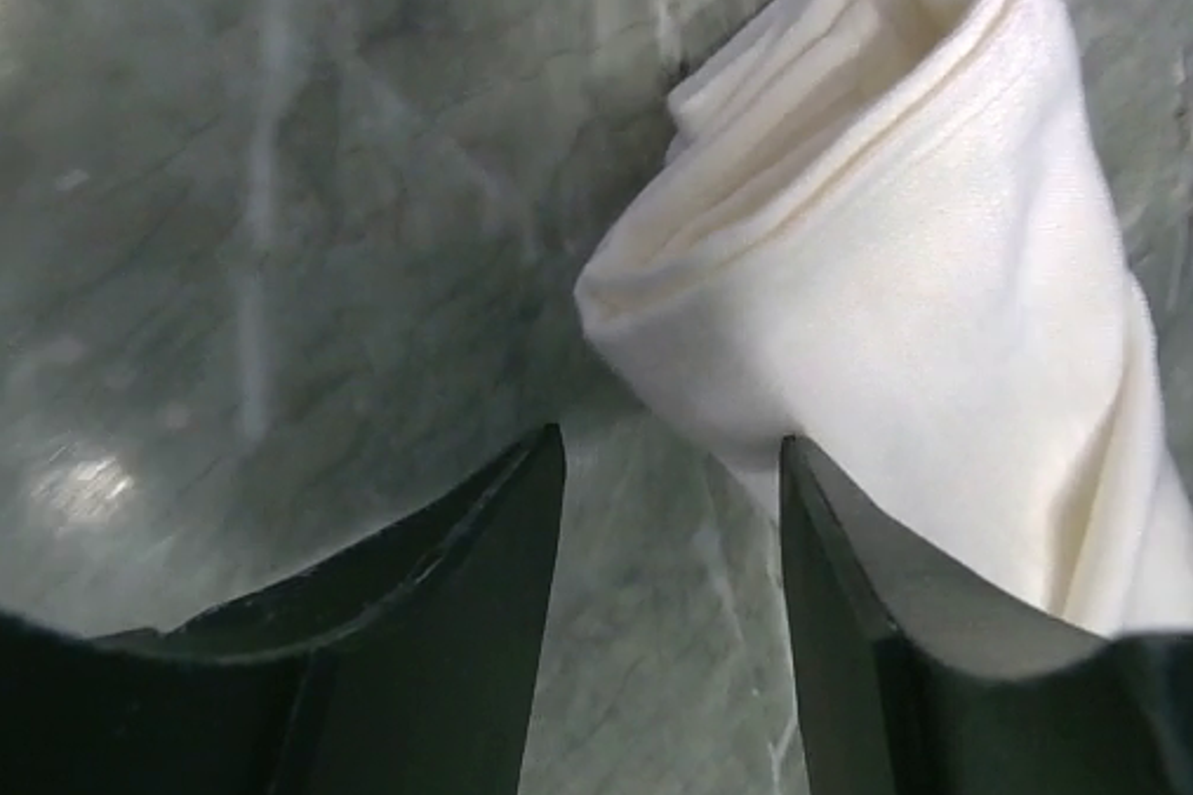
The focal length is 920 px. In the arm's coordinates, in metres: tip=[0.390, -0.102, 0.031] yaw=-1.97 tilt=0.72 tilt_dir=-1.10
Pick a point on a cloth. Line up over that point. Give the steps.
Cloth: at (867, 262)
Spot straight below the gripper: (623, 413)
Offset right in the picture ≈ 0.031 m
Offset up in the picture ≈ 0.030 m
Picture right, in the arm's axes = (cos(yaw), sin(yaw)) = (cos(-1.97), sin(-1.97)) = (-0.389, -0.921)
Picture up, in the arm's axes = (-sin(yaw), cos(yaw)) = (0.921, -0.389)
Move = offset right * picture right + offset up * picture up = 0.031 * (-0.389, -0.921) + 0.030 * (0.921, -0.389) = (0.016, -0.040) m
New position = tip + move = (0.390, -0.102) + (0.016, -0.040) = (0.406, -0.142) m
Length of the move = sqrt(0.016^2 + (-0.040)^2) = 0.043 m
Lined up before the move (within 0.02 m)? 0.043 >= 0.02, so no
